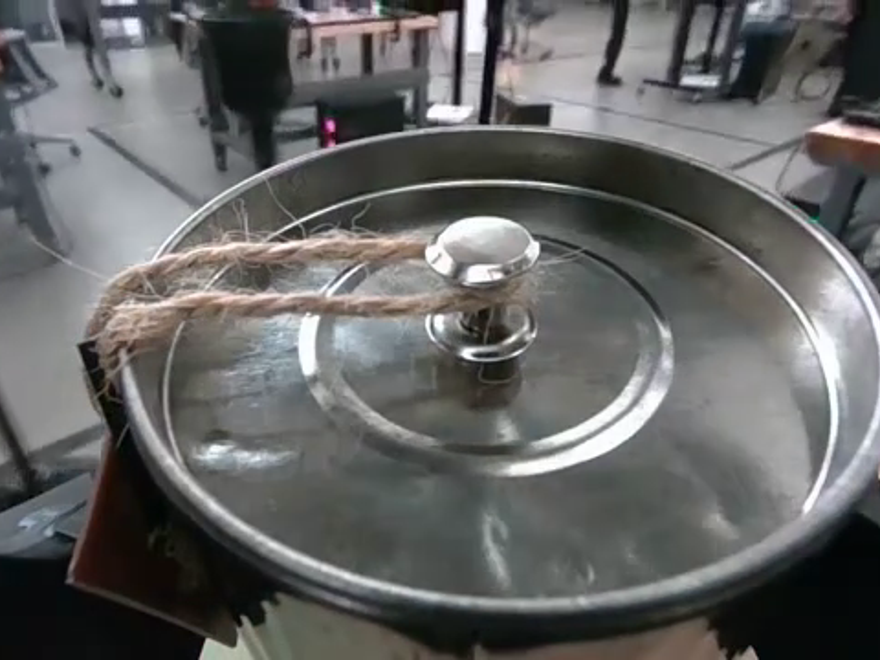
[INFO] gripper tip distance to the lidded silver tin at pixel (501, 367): 2 cm
